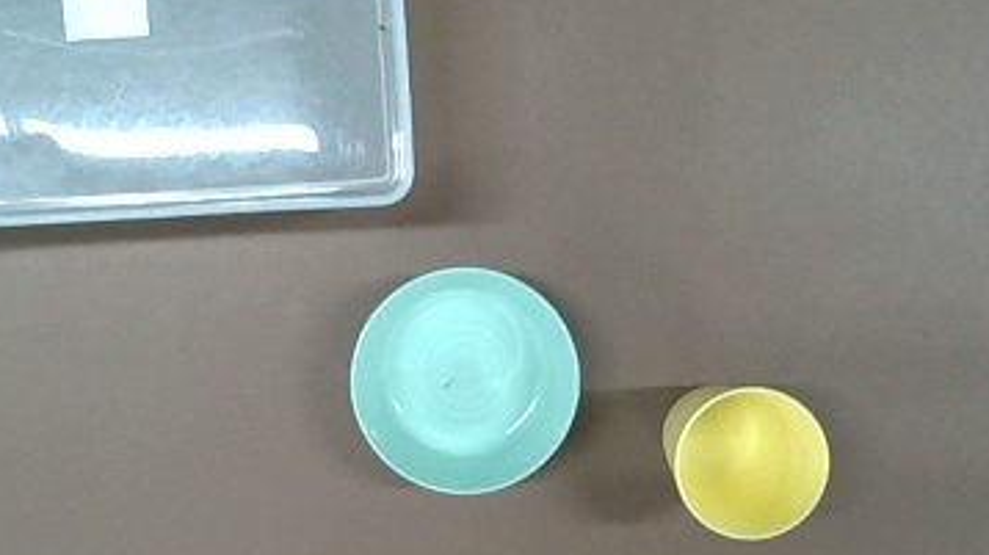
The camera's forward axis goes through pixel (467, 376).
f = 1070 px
Prompt: Determine the vector, in centimeters, from the camera's origin to the yellow cup, with components along x right, y down, z forward.
Response: [15.0, 3.8, 58.1]

